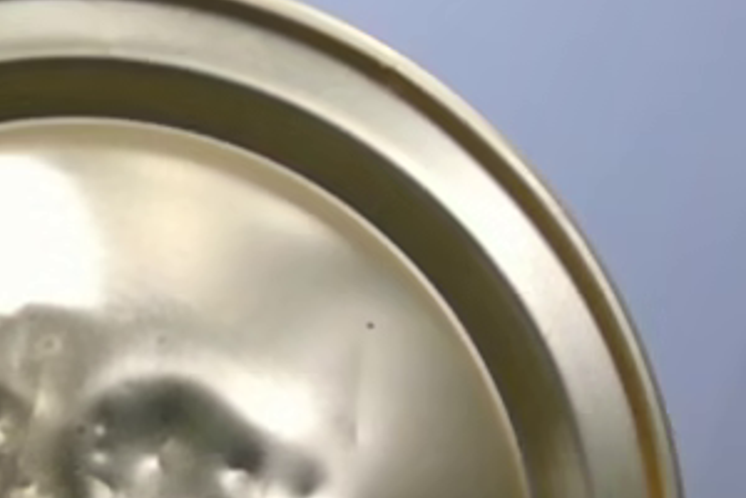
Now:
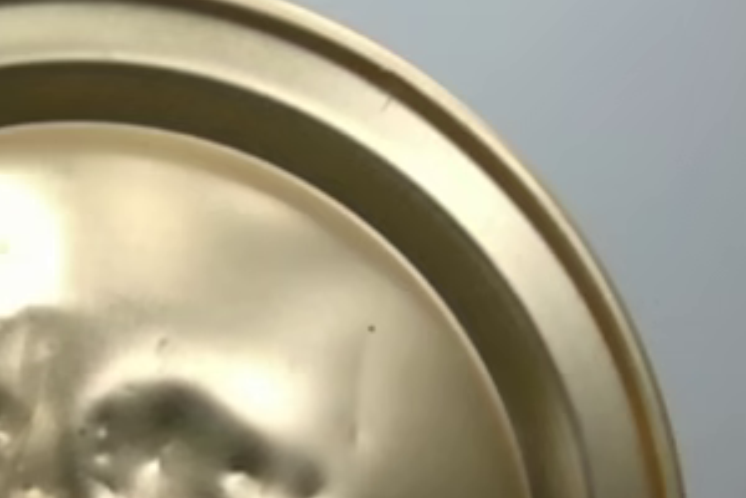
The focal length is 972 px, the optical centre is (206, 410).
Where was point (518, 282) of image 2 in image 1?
moved
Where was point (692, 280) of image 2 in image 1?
[684, 195]
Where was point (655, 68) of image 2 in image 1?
out of view
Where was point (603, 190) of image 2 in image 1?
[598, 74]
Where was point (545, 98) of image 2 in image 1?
out of view
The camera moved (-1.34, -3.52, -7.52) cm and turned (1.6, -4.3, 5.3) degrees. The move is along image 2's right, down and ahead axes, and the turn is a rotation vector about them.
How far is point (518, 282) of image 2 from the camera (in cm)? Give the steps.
Same point in image 1: it moved, so can't triangulate
Depth by eye ≈ 16.3 cm
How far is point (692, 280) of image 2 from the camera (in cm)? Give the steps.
Same point in image 1: (684, 195)
Lens distortion: small
Without the rotation = (684, 195) rotated by (-1.6, 4.3, -5.3) degrees = (753, 167)
Shift in y = 167 − 280 = -113 px
Pixels from centre = 167 − 410 = -243 px
Depth = (focal length × move down − pixels from centre × move ahead) ÷ shift = (972 × (-3.52) − (-243) × (-7.52)) ÷ (-113) = (-3421.44 − 1827.36) ÷ (-113) = -5248.8 ÷ (-113) = 46.4 cm
